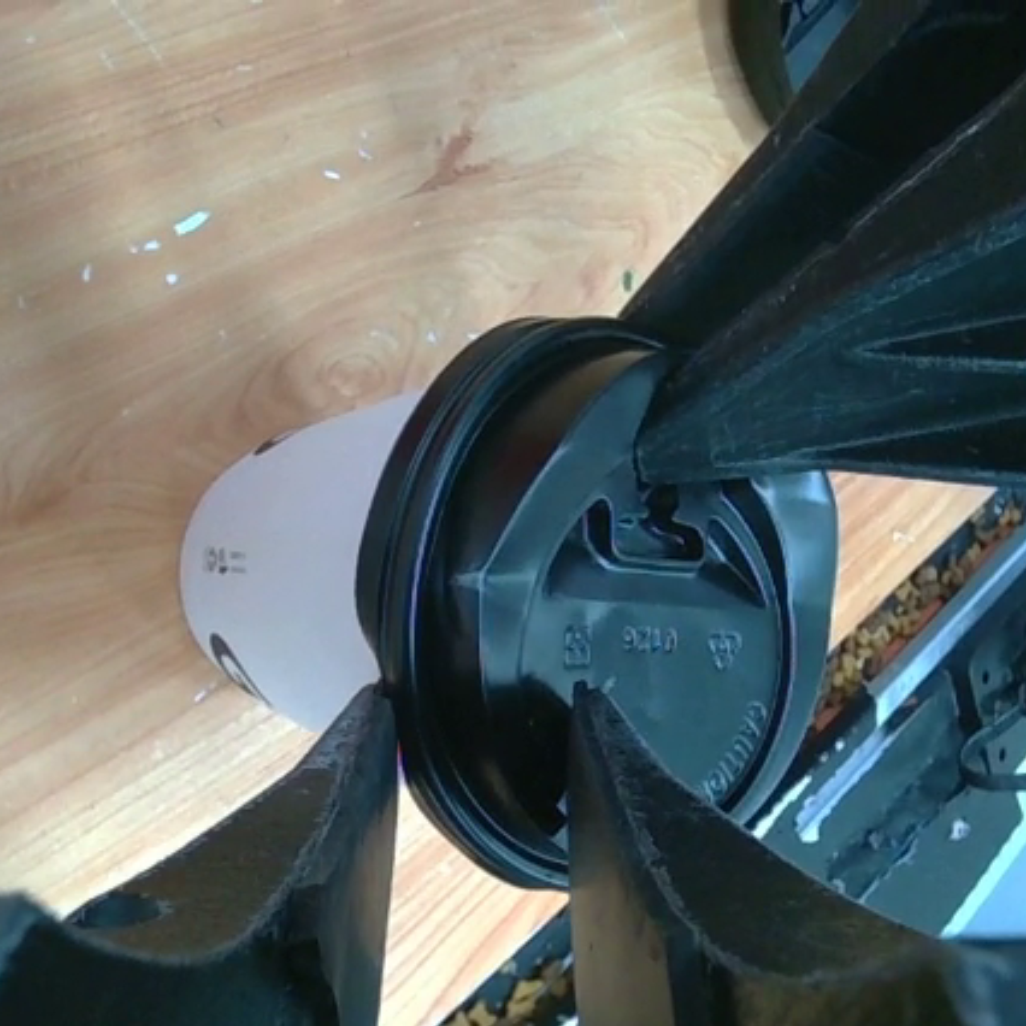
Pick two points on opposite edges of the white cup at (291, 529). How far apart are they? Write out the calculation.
True span ~ 5.5 cm
Endpoints: (266, 702), (307, 426)
Apparent span = sqrt((307 - 266)**2 + (702 - 426)**2) = 279 px
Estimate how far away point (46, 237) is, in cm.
20.9
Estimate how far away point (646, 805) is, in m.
0.101
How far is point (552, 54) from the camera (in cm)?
28.4
